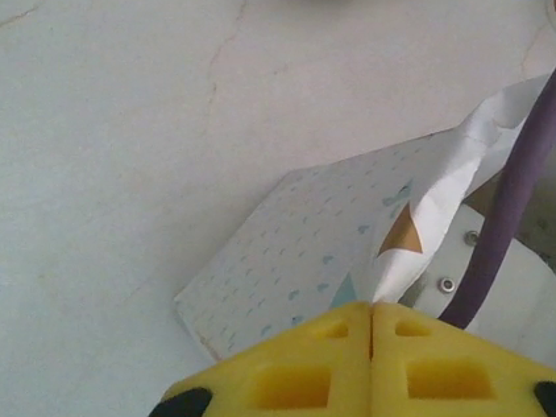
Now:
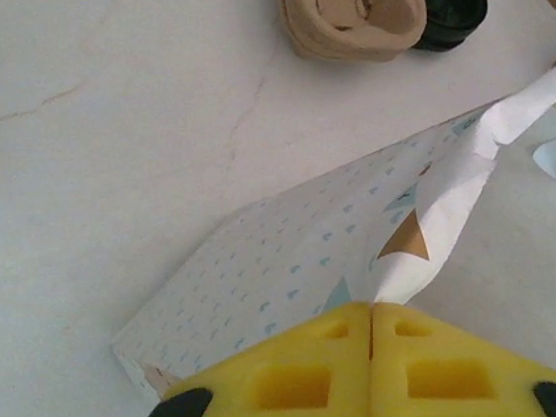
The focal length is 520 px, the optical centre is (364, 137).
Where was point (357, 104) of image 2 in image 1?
[349, 29]
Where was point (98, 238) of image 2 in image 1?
[68, 179]
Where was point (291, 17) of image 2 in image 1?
out of view
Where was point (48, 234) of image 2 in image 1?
[11, 176]
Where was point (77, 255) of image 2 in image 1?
[46, 198]
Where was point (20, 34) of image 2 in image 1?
out of view
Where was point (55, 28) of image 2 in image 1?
out of view
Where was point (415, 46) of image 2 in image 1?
out of view
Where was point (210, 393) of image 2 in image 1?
on the gripper
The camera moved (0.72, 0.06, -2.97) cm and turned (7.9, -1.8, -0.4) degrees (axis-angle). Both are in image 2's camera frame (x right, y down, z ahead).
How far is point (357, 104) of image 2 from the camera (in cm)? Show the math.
Match in image 1: (349, 29)
Lens distortion: small
With the camera's turn undone = (349, 29) rotated by (-7.9, 1.8, 0.4) degrees = (366, 102)
Disparity in x = 366 − 357 = 9 px, too small to triangulate
Depth by eye ≈ 43.2 cm
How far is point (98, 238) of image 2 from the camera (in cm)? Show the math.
Match in image 1: (68, 179)
Lens distortion: small
With the camera's turn undone = (68, 179) rotated by (-7.9, 1.8, 0.4) degrees = (83, 249)
Disparity in x = 83 − 98 = -15 px
Pixels from centre = 83 − 364 = -281 px
Depth = (focal length × move right − pixels from centre × move ahead) ÷ disparity = (520 × 0.72 − (-281) × (-2.97)) ÷ (-15) = (374.4 − 834.57) ÷ (-15) = -460.17 ÷ (-15) = 30.7 cm
